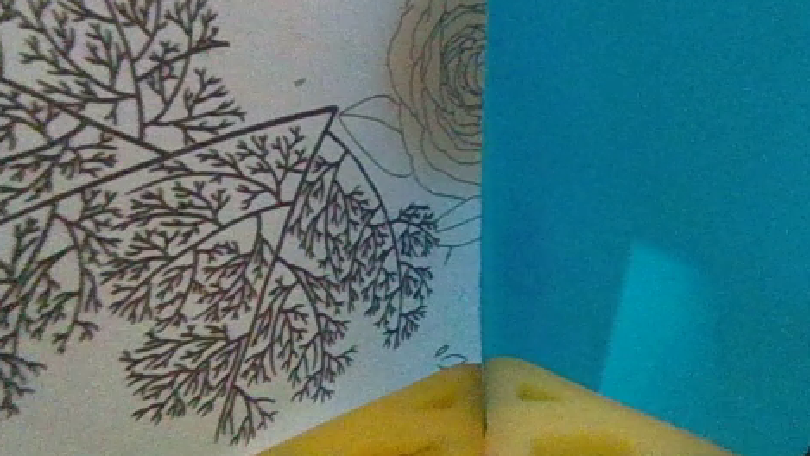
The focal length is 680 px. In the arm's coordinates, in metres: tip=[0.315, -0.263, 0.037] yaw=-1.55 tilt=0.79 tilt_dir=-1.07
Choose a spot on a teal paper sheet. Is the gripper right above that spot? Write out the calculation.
Teal paper sheet: at (765, 206)
Where the gripper would land: (401, 350)
Gap right in the image ≈ 0.042 m
Gap up in the image ≈ 0.023 m
Image right, in the arm's axes = (cos(yaw), sin(yaw)) = (cos(-1.55), sin(-1.55)) = (0.021, -1.000)
Image up, in the arm's axes = (-sin(yaw), cos(yaw)) = (1.000, 0.021)
Move = gap right · image right + gap up · image up = 0.042 · (0.021, -1.000) + 0.023 · (1.000, 0.021) = (0.024, -0.042) m
Goal = tip + move = (0.315, -0.263) + (0.024, -0.042) = (0.339, -0.305) m
Distance to move = √(0.024² + (-0.042)²) = 0.048 m
Lined up (within 0.02 m)? 0.048 ≥ 0.02, so no
